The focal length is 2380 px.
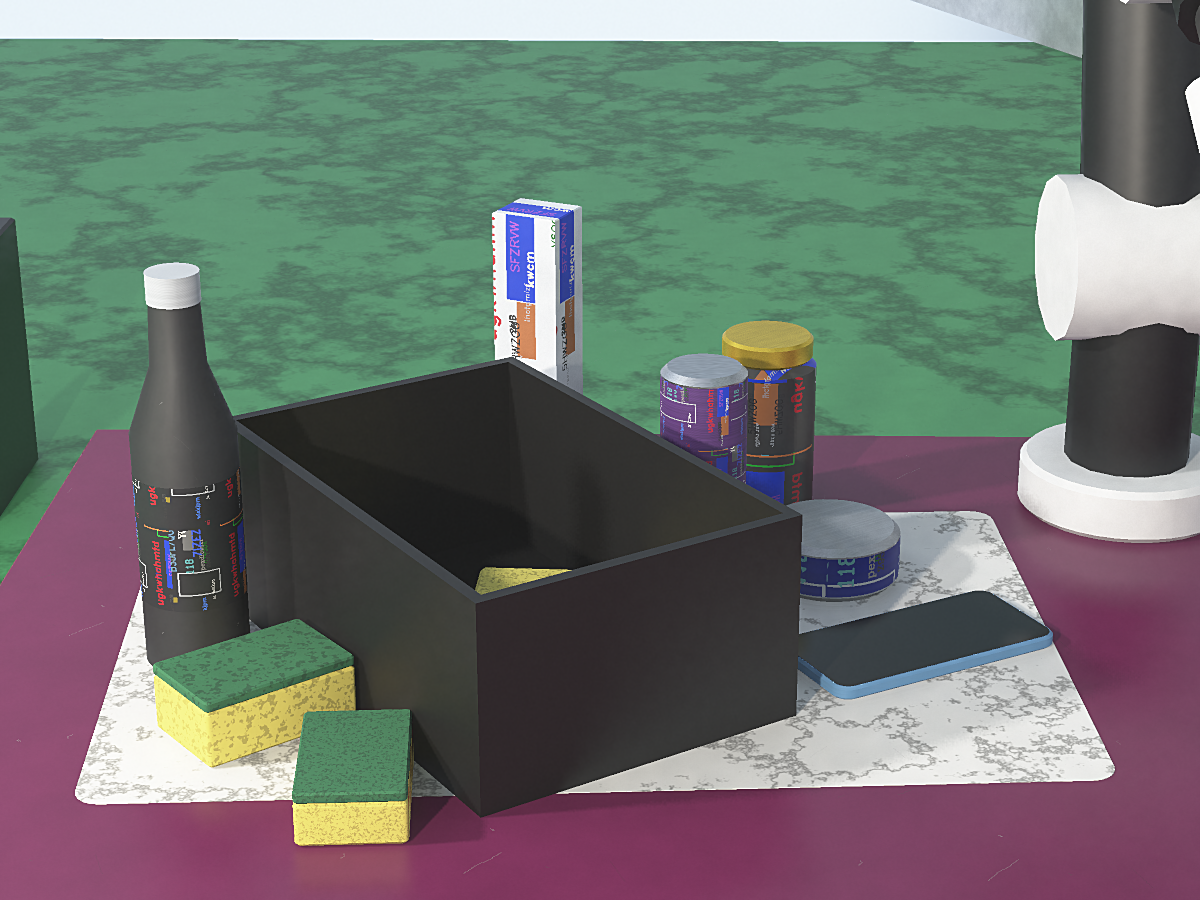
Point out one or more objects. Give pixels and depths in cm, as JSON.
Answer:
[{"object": "bottle", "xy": [185, 480], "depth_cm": 130.8}, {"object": "phone", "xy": [917, 644], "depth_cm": 136.8}]

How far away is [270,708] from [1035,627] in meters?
0.45

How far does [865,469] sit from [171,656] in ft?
1.72

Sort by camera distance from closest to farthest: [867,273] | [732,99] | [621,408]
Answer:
[621,408], [867,273], [732,99]

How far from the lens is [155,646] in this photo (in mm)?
1354

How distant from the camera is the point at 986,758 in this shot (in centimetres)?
126.1

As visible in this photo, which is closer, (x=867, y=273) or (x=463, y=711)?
(x=463, y=711)

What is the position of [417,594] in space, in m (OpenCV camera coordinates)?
(-0.093, 0.074, 1.215)

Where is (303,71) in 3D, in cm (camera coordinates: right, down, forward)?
(-68.7, -87.7, 551.4)

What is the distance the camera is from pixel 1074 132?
195.48 inches

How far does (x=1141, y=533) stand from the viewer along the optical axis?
4.970 feet

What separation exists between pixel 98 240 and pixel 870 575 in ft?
10.00

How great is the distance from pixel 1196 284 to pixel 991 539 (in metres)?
0.21

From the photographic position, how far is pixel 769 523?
1.25 m

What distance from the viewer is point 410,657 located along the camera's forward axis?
1.24 meters

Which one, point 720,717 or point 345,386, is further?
point 345,386

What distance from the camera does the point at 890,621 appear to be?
1.40 m

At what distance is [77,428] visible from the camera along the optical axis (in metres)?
3.39
